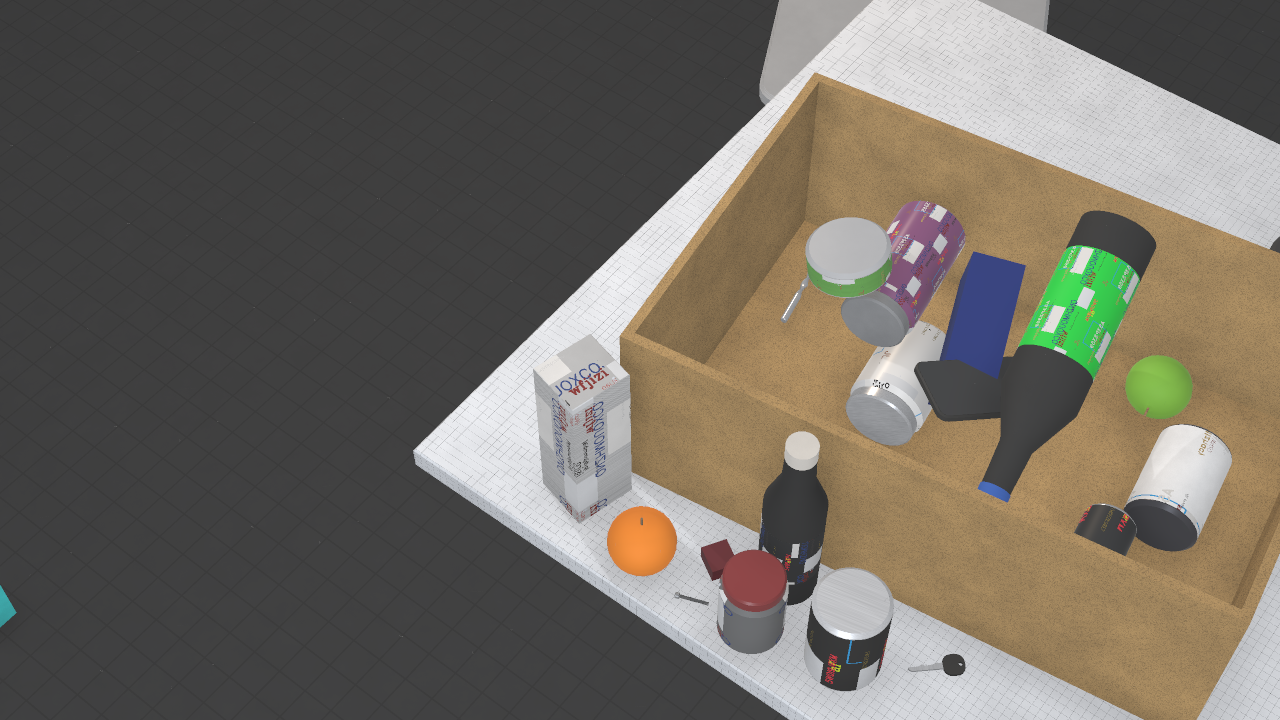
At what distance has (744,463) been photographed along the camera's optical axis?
168.5cm

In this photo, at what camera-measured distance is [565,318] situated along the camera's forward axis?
193.1 centimetres

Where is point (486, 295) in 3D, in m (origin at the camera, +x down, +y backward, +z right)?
(-0.115, -3.157, -0.273)

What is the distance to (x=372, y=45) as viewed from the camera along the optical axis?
3545 mm

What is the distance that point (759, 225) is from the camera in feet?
6.096

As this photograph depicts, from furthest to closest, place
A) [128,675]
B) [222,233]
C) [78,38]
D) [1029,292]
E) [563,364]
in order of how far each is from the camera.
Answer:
[78,38] → [222,233] → [128,675] → [1029,292] → [563,364]

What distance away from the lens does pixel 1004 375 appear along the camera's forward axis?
1656mm

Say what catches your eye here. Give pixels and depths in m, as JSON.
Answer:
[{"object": "can", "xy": [849, 257], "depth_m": 1.750}]

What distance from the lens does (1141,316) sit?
1.839 metres

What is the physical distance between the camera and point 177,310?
3.140 metres

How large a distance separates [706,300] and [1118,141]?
605 mm

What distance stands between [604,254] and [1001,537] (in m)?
1.740

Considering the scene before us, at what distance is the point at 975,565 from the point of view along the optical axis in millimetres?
1604

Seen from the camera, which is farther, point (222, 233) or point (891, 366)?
point (222, 233)

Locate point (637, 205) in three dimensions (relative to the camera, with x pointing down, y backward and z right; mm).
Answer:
(-286, -3284, -5)

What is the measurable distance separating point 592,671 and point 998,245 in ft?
3.686

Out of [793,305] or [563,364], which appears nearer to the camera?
[563,364]

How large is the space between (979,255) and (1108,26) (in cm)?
200.2
